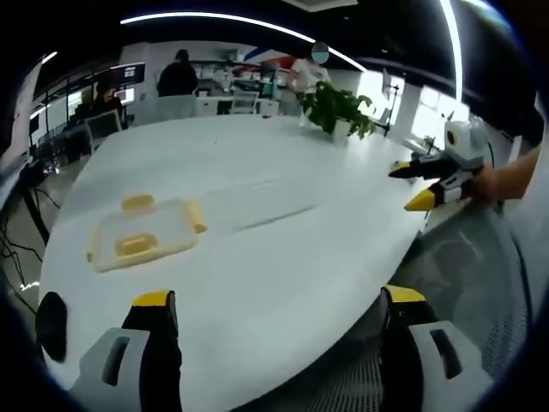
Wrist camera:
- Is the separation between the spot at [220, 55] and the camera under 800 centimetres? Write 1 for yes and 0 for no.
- 1
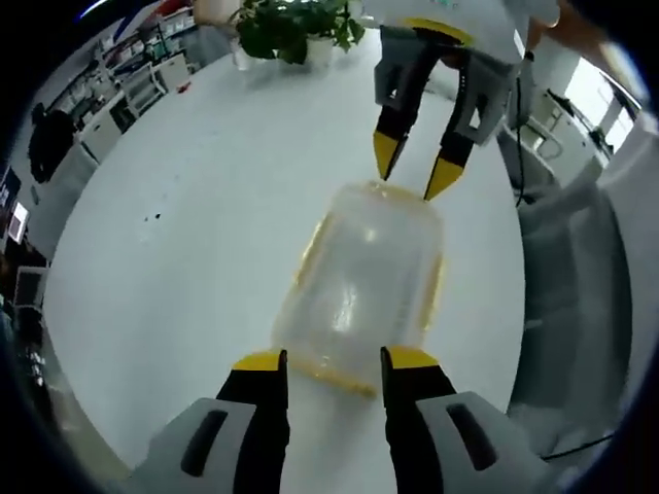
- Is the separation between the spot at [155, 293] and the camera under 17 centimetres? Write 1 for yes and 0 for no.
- 0
